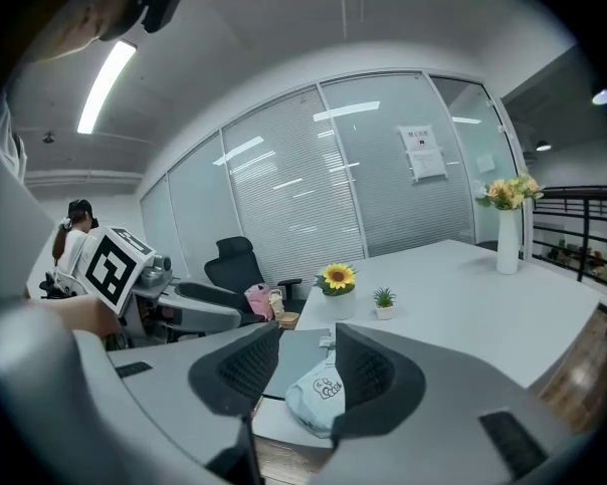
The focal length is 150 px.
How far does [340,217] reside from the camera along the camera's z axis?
3.974 ft

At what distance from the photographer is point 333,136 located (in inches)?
43.73

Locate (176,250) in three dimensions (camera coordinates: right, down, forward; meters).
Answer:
(-1.687, 0.100, 1.678)

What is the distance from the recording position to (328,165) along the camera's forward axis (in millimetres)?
1163

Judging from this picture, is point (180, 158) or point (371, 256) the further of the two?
point (180, 158)

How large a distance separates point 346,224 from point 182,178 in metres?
1.957

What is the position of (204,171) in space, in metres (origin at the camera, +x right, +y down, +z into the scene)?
(-1.084, -0.785, 1.414)

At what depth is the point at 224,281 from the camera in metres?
1.011

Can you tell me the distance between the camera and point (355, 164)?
111.6 centimetres

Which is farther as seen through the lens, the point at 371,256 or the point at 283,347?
the point at 371,256

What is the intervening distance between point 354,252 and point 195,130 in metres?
2.245

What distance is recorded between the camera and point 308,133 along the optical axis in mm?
1149

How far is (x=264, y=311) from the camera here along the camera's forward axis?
107.2 centimetres

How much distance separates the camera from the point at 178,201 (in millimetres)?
1557

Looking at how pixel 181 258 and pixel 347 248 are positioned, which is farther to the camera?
pixel 181 258

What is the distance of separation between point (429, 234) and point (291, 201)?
1.210 m

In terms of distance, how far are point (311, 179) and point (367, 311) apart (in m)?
1.085

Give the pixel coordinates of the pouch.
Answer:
[321, 391]
